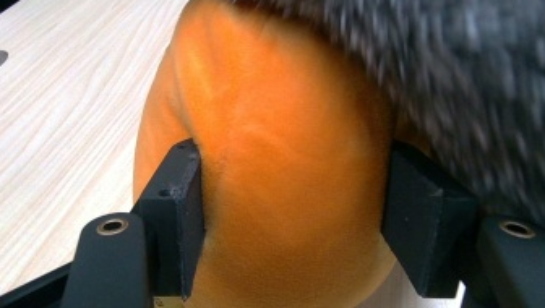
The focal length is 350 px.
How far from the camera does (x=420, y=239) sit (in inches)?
2.95

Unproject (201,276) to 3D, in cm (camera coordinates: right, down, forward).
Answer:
(-1.8, 3.2, 9.2)

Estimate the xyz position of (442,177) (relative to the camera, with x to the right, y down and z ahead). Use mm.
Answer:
(36, 5, 76)

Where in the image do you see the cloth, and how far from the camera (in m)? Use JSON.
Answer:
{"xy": [435, 42], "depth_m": 0.076}

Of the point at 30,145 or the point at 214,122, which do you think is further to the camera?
the point at 30,145

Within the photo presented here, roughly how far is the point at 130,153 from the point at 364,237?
0.20 m

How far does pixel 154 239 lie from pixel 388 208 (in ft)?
0.18

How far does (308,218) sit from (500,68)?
5.2 centimetres

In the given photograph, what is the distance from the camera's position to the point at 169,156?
3.29 inches

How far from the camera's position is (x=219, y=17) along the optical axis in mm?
81

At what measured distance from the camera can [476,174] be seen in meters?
0.08

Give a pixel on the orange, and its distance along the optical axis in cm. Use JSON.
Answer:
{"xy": [281, 205], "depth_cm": 8.2}

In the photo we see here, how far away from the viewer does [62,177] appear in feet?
0.80

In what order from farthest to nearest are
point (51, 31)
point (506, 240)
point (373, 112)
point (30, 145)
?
1. point (51, 31)
2. point (30, 145)
3. point (373, 112)
4. point (506, 240)

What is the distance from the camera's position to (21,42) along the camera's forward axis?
380mm

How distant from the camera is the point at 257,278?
8.9 centimetres

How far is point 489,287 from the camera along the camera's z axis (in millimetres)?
66

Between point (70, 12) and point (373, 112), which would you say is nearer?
point (373, 112)

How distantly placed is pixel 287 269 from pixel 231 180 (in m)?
0.03
